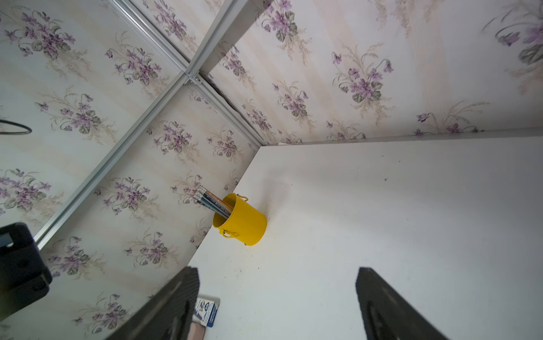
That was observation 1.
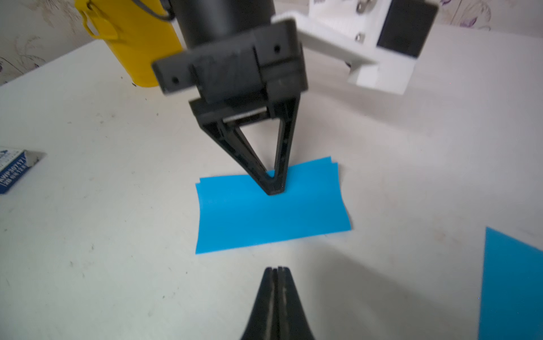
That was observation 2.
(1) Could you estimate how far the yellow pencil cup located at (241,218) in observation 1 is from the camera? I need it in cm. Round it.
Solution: 48
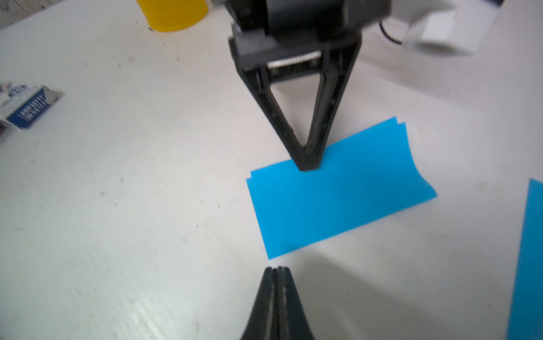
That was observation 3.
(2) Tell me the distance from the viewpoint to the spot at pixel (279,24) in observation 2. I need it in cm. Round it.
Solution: 8
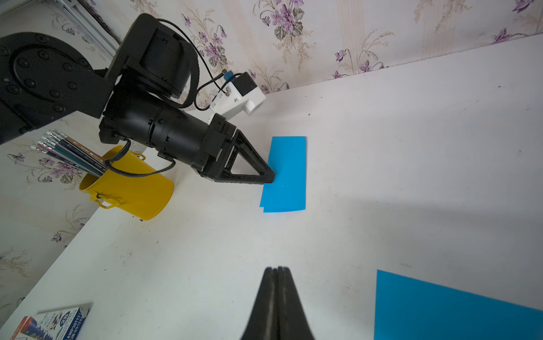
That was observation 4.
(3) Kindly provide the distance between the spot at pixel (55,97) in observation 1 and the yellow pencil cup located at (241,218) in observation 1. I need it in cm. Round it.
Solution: 60
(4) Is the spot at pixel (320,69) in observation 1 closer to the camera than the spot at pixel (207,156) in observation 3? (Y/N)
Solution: N
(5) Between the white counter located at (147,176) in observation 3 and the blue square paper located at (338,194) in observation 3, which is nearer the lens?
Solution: blue square paper
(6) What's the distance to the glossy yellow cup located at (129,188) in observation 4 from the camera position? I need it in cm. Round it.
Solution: 34
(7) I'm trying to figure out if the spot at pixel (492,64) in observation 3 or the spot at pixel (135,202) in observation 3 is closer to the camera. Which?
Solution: spot at pixel (135,202) in observation 3
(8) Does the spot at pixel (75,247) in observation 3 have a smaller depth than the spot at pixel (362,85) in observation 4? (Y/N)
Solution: Y
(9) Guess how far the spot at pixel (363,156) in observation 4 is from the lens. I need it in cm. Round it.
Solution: 25
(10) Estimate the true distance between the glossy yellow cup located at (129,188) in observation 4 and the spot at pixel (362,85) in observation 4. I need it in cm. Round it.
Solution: 44
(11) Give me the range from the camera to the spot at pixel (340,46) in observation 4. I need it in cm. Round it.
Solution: 36
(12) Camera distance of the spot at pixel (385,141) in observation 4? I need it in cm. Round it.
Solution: 25
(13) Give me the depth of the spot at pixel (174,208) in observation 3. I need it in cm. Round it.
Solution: 14
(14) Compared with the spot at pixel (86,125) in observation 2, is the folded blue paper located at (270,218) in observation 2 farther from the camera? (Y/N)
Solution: N
